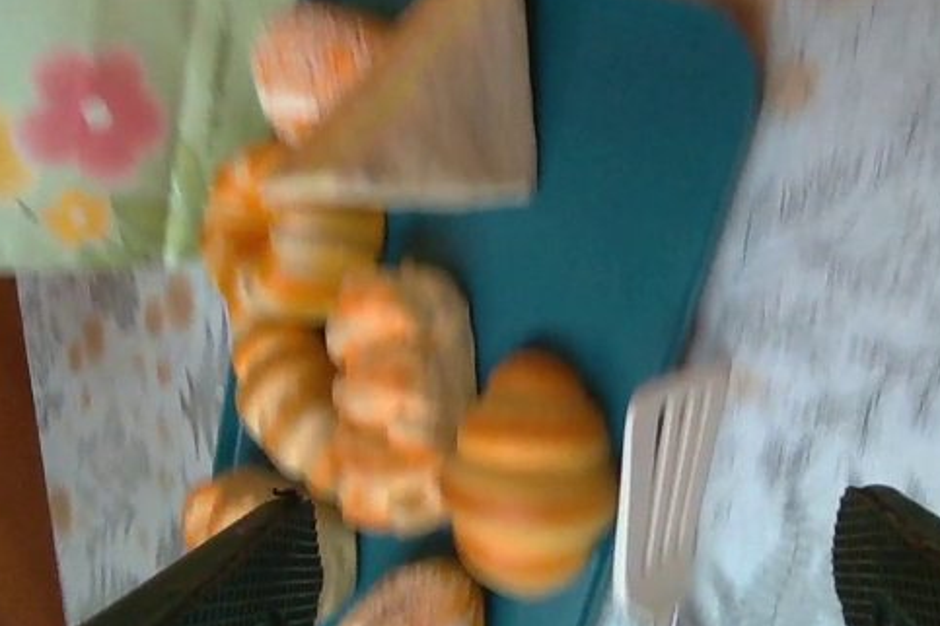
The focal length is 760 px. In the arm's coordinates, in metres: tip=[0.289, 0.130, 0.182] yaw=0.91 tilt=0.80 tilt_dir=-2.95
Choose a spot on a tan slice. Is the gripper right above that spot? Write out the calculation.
Tan slice: pixel (433, 105)
Spot straight below the gripper: (921, 386)
Gap right in the picture ≈ -0.140 m
Gap up in the picture ≈ 0.098 m
Picture right, in the arm's axes = (cos(yaw), sin(yaw)) = (cos(0.91), sin(0.91)) = (0.614, 0.790)
Picture up, in the arm's axes = (-sin(yaw), cos(yaw)) = (-0.790, 0.614)
Move = gap right × picture right + gap up × picture up = -0.140 × (0.614, 0.790) + 0.098 × (-0.790, 0.614) = (-0.163, -0.050) m
Goal = tip + move = (0.289, 0.130) + (-0.163, -0.050) = (0.126, 0.080) m
Distance to move = √((-0.163)² + (-0.050)²) = 0.170 m
Lined up (within 0.02 m)? 0.170 ≥ 0.02, so no
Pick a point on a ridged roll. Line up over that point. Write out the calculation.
Ridged roll: pixel (534, 463)
Spot straight below the gripper: (921, 386)
Gap right in the picture ≈ -0.118 m
Gap up in the picture ≈ -0.029 m
Picture right, in the arm's axes = (cos(yaw), sin(yaw)) = (cos(0.91), sin(0.91)) = (0.614, 0.790)
Picture up, in the arm's axes = (-sin(yaw), cos(yaw)) = (-0.790, 0.614)
Move = gap right × picture right + gap up × picture up = -0.118 × (0.614, 0.790) + (-0.029) × (-0.790, 0.614) = (-0.050, -0.111) m
Goal = tip + move = (0.289, 0.130) + (-0.050, -0.111) = (0.239, 0.019) m
Distance to move = √((-0.050)² + (-0.111)²) = 0.122 m
Lined up already (within 0.02 m)? 0.122 ≥ 0.02, so no
